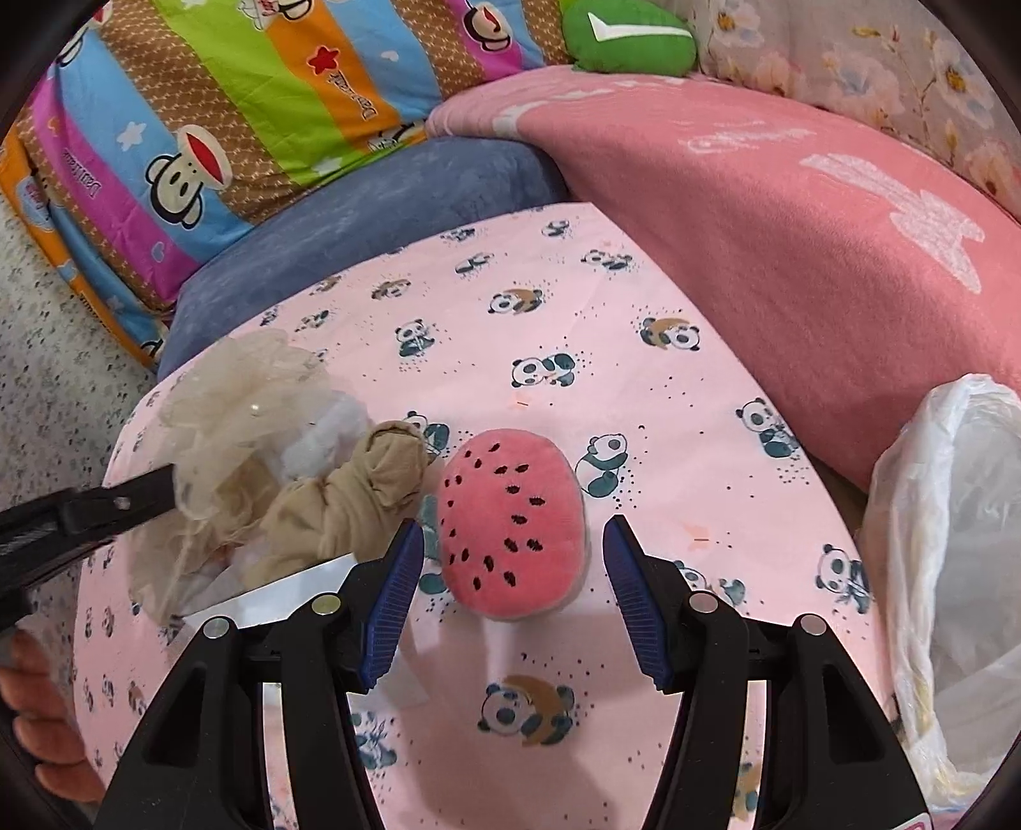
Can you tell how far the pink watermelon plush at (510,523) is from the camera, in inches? I'd estimate 5 inches.
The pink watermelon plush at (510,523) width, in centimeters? About 5 centimeters across.
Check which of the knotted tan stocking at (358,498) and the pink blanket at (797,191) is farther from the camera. It would be the pink blanket.
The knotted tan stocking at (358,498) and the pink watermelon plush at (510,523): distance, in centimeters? ~6 centimeters
